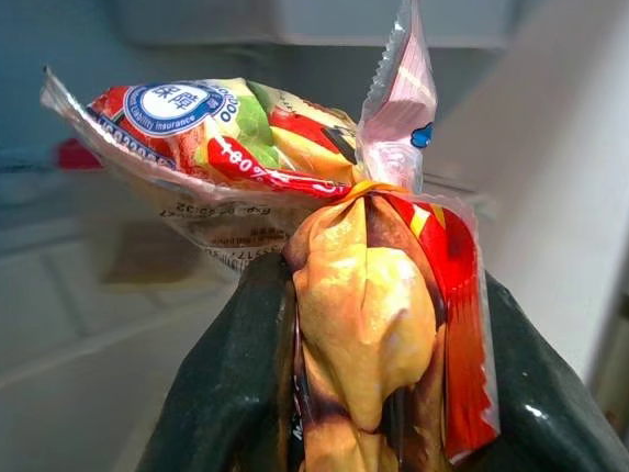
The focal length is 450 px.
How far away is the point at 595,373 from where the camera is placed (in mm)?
306

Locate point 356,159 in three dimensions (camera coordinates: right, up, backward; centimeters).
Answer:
(0.9, 1.6, -9.5)

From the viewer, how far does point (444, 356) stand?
0.066 meters

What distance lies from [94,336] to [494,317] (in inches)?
10.42

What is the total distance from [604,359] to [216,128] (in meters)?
0.321

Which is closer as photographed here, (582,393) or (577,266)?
(582,393)

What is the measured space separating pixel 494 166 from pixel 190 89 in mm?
264

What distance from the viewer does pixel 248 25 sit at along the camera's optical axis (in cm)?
17.5

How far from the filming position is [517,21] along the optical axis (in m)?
0.269

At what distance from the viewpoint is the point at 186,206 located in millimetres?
96

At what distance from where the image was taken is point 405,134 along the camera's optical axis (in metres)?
0.099

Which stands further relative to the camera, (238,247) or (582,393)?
(238,247)

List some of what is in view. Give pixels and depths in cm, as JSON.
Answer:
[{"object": "bag", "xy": [343, 291], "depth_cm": 6.7}]

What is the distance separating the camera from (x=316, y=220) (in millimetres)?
78

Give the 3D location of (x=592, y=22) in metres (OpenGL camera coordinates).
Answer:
(0.154, 0.119, -0.242)

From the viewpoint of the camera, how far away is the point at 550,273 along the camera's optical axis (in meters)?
0.303

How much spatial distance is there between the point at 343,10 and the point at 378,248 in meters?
0.148

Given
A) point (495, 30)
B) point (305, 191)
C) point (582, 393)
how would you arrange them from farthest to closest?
1. point (495, 30)
2. point (305, 191)
3. point (582, 393)
